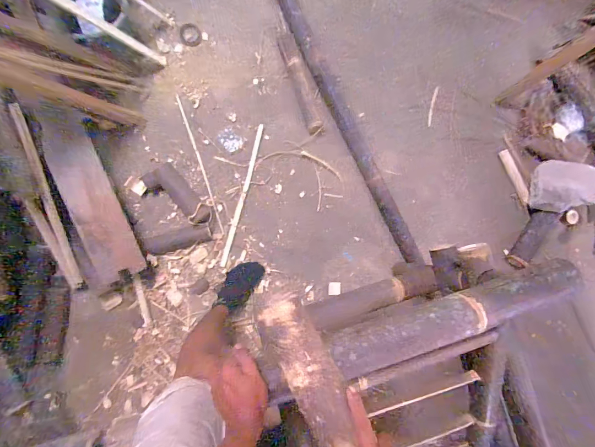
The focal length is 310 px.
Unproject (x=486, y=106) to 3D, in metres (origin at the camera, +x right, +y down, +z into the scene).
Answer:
(0.776, -0.482, 1.289)

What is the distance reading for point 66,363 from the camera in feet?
3.39

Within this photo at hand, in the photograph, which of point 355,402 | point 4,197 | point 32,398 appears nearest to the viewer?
point 355,402

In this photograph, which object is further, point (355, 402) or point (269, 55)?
point (269, 55)

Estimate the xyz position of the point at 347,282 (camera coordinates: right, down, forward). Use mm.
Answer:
(190, 223, 1179)

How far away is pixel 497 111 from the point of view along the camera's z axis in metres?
1.28

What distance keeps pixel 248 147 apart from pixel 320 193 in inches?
12.55

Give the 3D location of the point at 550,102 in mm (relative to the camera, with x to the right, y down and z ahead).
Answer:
(1011, -481, 1251)

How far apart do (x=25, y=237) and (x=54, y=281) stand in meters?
0.17

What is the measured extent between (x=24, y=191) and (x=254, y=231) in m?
0.69

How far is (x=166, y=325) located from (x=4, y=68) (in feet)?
2.81

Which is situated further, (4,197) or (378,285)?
(378,285)

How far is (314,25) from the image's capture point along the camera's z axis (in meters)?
1.17

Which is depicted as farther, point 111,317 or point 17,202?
point 111,317

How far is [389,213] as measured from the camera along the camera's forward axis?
1.23 m

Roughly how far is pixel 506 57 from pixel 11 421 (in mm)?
2158

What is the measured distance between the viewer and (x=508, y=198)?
1.33m

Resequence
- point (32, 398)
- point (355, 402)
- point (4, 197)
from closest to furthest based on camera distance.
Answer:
point (355, 402), point (4, 197), point (32, 398)

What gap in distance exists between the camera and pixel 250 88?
117.7 cm

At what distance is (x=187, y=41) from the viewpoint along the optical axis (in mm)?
1164

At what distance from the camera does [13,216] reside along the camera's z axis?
90.6 centimetres

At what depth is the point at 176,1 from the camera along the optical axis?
1130 mm

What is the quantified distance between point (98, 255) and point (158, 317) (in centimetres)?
27.5
